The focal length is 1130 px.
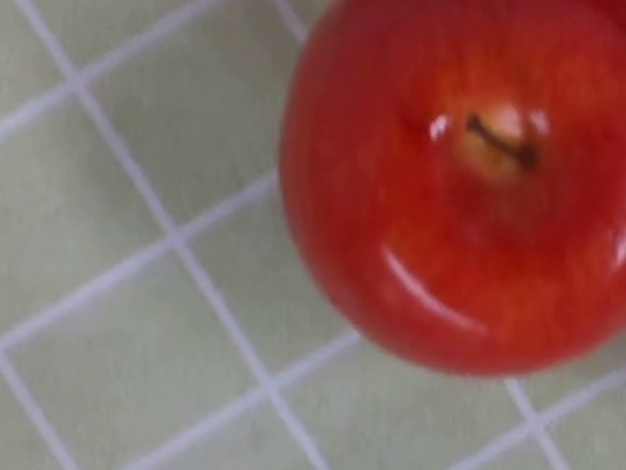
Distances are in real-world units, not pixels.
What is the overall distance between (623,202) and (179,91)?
111mm

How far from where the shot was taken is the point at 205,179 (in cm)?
26.1

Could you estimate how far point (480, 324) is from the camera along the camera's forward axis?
19.7 cm

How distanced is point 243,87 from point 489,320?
0.092 meters

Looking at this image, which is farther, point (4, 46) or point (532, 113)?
point (4, 46)

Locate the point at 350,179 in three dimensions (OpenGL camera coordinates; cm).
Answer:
(0.6, 1.0, -19.5)

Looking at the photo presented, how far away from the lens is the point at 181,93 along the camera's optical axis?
0.260 meters

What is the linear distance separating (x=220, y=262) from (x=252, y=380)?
2.8 cm

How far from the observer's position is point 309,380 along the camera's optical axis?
0.262 m

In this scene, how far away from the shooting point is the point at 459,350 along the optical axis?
0.660ft

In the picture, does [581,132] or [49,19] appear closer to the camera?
[581,132]

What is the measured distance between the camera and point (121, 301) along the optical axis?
26.4 cm

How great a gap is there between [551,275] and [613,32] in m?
0.043

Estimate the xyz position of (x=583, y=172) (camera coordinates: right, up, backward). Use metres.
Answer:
(0.046, 0.011, -0.189)

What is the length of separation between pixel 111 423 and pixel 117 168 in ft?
0.194

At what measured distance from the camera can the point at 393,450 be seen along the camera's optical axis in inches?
10.29

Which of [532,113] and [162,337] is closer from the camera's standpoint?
[532,113]

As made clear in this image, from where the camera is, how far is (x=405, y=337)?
203mm

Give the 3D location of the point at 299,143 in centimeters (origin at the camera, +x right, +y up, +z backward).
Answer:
(-0.2, 1.6, -20.5)

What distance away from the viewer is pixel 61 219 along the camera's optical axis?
26.5 centimetres

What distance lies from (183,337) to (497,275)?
0.312 ft
